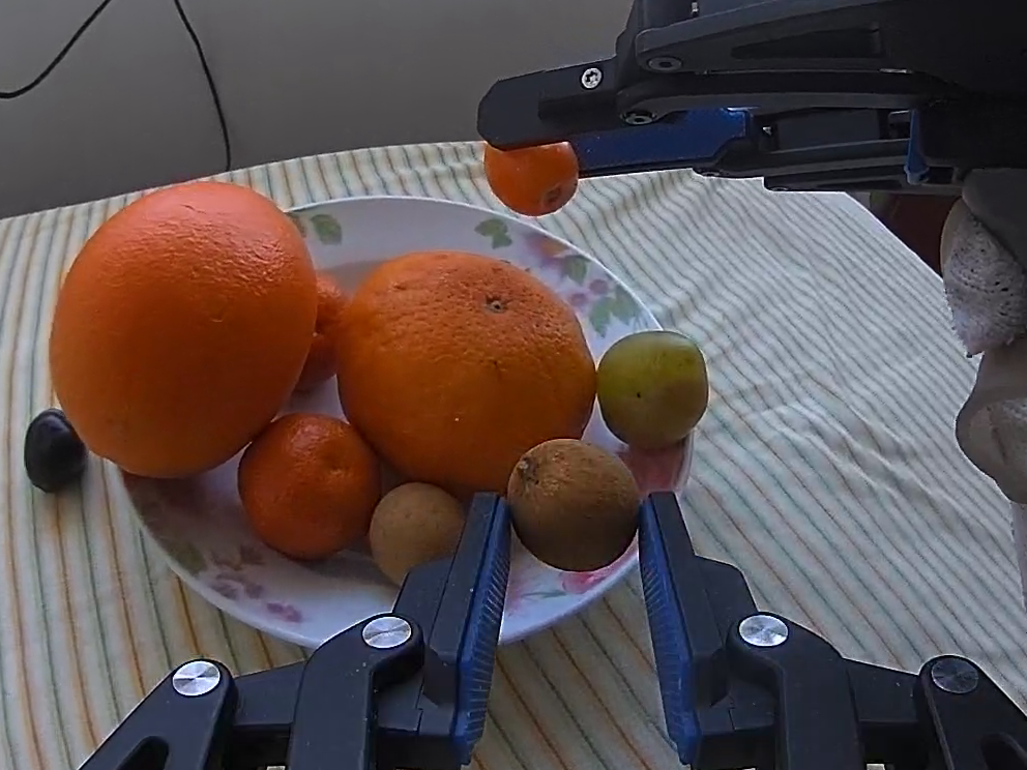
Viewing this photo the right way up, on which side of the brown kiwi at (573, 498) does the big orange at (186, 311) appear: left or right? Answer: left
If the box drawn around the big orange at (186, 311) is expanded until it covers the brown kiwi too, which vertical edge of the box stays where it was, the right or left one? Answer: left
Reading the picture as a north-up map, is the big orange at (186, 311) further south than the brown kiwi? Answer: no
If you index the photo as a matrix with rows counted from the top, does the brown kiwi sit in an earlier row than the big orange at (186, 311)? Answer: no
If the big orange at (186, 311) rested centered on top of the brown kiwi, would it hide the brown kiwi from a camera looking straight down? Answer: yes
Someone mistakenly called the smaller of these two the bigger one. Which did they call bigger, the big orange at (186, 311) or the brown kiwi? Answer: the brown kiwi
